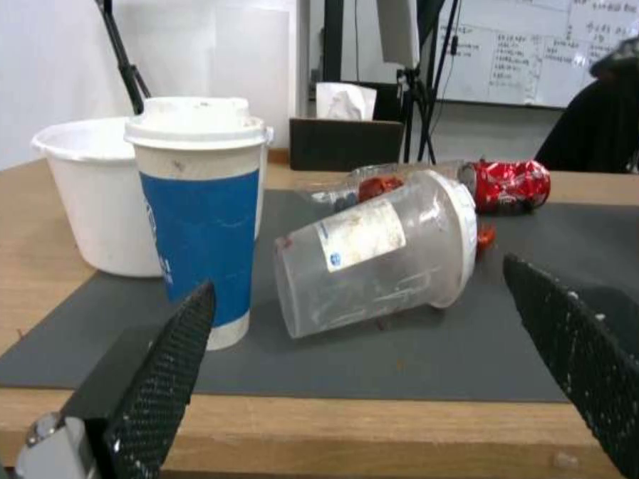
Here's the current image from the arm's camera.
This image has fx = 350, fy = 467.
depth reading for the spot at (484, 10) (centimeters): 227
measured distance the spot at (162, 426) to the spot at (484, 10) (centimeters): 272
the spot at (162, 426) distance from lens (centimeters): 8
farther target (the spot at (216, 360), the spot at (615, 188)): spot at (615, 188)
